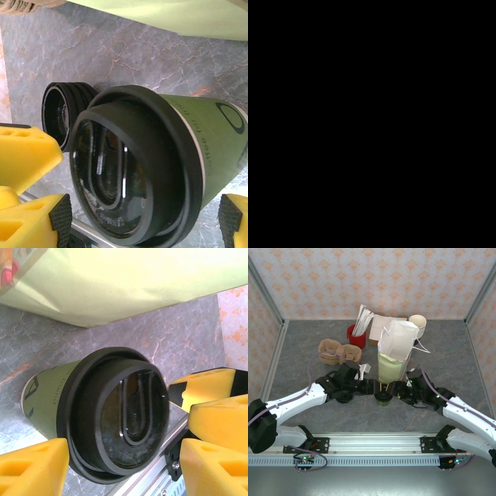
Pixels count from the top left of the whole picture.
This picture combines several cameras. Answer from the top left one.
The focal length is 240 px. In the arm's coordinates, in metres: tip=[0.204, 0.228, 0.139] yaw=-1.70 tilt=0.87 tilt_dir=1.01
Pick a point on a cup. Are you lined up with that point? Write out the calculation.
Cup: at (154, 165)
Where the gripper would land if it went straight down: (159, 197)
Gap right in the picture ≈ -0.003 m
Gap up in the picture ≈ 0.013 m
Picture right, in the arm's axes = (cos(yaw), sin(yaw)) = (cos(-1.70), sin(-1.70)) = (-0.129, -0.992)
Picture up, in the arm's axes = (-sin(yaw), cos(yaw)) = (0.992, -0.129)
Move = gap right × picture right + gap up × picture up = -0.003 × (-0.129, -0.992) + 0.013 × (0.992, -0.129) = (0.013, 0.001) m
New position = tip + move = (0.204, 0.228) + (0.013, 0.001) = (0.217, 0.229) m
Length of the move = √(0.013² + 0.001²) = 0.013 m
Lined up (within 0.02 m)? 0.013 < 0.02, so yes
